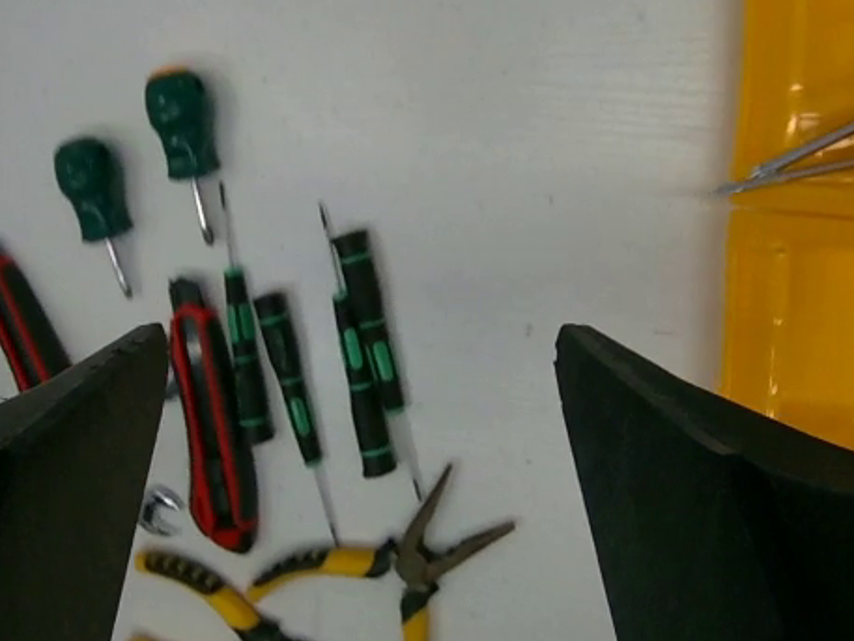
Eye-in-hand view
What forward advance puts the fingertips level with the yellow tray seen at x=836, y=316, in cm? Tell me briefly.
10.0 cm in the pointing direction.
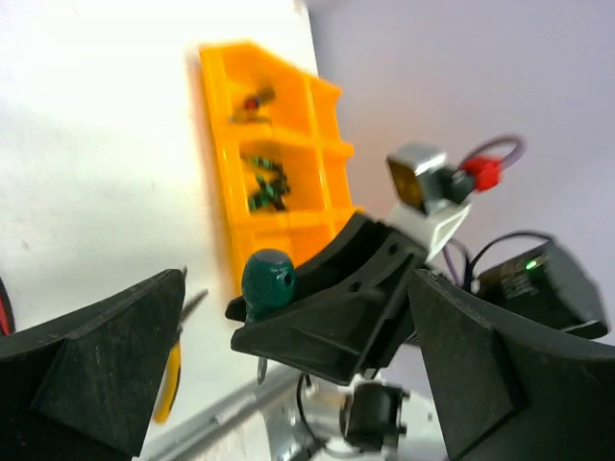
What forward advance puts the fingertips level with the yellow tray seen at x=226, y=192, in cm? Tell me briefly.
27.3 cm in the pointing direction.
